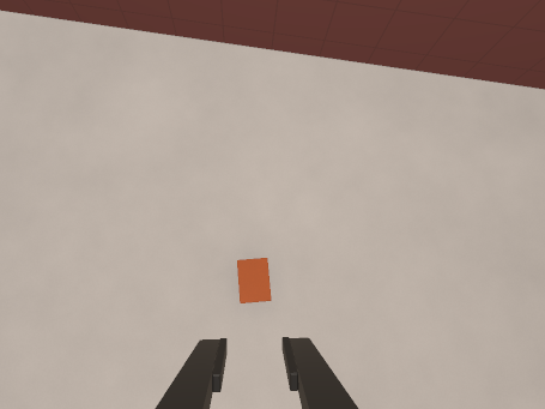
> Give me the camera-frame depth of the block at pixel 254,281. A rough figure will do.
roughly 22cm
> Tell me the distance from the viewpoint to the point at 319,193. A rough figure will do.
roughly 25cm
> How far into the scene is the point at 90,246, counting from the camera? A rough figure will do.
roughly 23cm
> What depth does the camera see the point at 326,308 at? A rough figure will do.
roughly 23cm
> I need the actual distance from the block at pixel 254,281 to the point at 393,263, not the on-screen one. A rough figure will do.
roughly 9cm
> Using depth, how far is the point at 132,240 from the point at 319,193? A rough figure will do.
roughly 12cm
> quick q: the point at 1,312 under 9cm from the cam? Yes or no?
no
